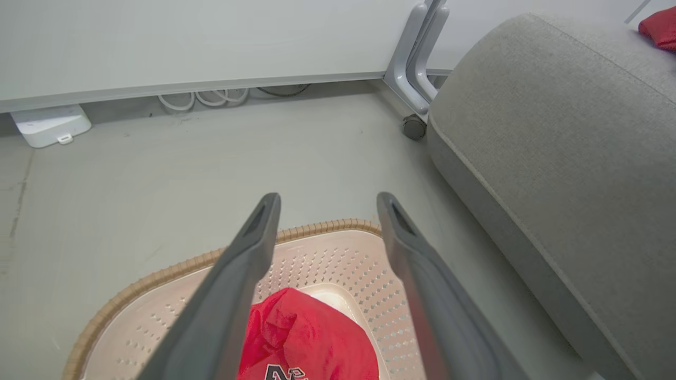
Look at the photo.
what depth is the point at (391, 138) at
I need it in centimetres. About 63.0 centimetres from the camera.
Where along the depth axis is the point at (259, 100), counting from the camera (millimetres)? The depth is 596 millimetres.
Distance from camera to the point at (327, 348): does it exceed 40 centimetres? no
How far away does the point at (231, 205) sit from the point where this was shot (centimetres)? It's roughly 41.8 centimetres from the lens.
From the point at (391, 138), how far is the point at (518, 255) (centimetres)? My estimate is 35.7 centimetres.
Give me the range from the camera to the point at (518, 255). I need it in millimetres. Around 401 millimetres.
